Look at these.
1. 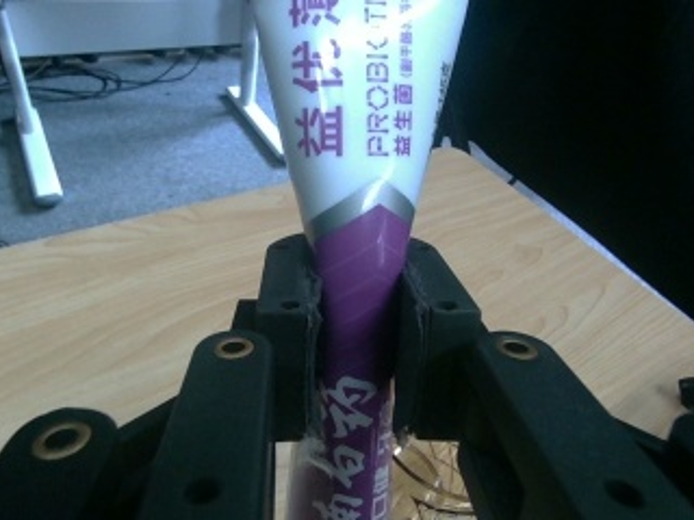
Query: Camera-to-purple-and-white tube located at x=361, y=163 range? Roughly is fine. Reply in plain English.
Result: Roughly 0.08 m.
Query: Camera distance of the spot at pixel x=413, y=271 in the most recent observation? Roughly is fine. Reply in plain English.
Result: It's 0.09 m away.
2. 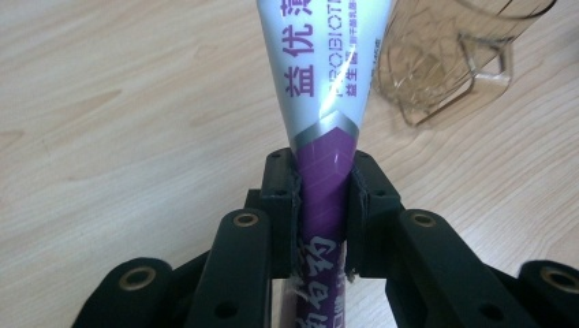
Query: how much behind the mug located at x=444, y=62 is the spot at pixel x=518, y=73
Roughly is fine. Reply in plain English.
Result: Approximately 0.09 m.
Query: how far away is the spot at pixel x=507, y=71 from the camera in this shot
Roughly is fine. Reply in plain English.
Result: Somewhere near 0.17 m.
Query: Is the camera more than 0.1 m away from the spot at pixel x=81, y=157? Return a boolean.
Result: true
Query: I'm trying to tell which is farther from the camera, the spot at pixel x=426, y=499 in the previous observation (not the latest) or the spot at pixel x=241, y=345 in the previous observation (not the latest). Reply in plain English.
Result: It's the spot at pixel x=426, y=499 in the previous observation (not the latest).
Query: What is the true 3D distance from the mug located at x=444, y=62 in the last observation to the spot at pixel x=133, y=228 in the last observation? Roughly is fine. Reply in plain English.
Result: It's about 0.22 m.
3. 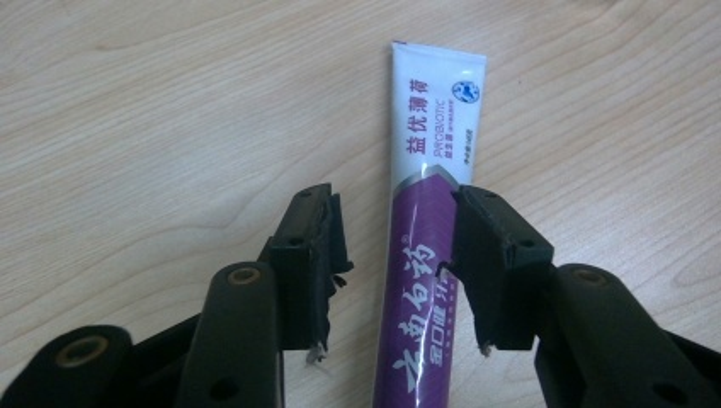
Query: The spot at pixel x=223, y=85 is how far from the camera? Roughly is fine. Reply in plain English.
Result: 0.18 m, roughly.
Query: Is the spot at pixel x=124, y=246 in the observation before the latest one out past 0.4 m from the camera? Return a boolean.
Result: false
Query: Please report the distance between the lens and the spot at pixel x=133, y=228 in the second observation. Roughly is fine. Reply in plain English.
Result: The camera is 0.20 m from the spot at pixel x=133, y=228 in the second observation.
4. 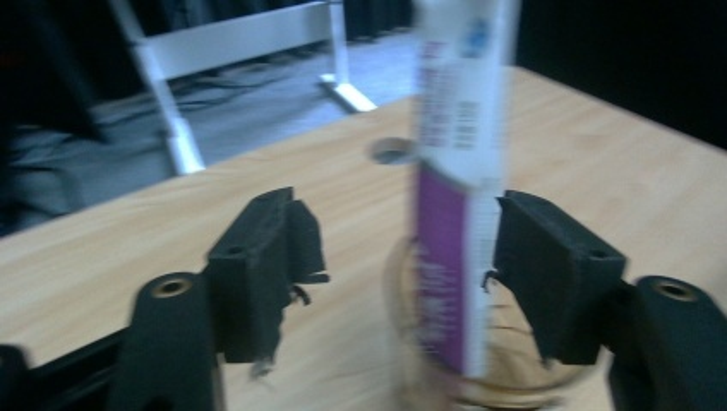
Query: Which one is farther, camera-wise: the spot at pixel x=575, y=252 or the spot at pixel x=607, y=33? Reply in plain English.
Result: The spot at pixel x=607, y=33 is further away.
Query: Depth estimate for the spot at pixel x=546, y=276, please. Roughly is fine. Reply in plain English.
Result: Approximately 0.08 m.
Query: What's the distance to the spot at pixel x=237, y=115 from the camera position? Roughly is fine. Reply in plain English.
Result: Close to 1.62 m.
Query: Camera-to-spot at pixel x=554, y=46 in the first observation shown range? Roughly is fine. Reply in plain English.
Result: Maybe 1.24 m.
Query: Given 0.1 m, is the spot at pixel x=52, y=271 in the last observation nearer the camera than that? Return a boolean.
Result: false
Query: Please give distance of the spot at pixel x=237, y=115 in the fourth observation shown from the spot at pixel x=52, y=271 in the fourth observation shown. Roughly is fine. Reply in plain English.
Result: That's roughly 1.45 m.
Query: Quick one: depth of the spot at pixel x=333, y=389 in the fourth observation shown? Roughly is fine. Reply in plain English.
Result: Somewhere near 0.21 m.
